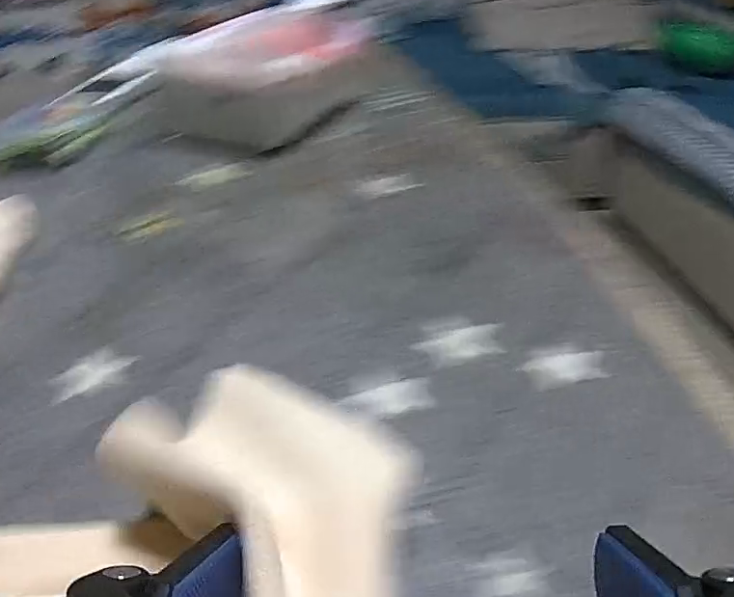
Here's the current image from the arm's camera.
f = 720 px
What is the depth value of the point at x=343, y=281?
28 centimeters

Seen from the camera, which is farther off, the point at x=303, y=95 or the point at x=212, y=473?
The point at x=303, y=95

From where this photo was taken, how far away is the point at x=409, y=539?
17 centimeters

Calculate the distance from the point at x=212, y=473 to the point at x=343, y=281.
14 centimeters

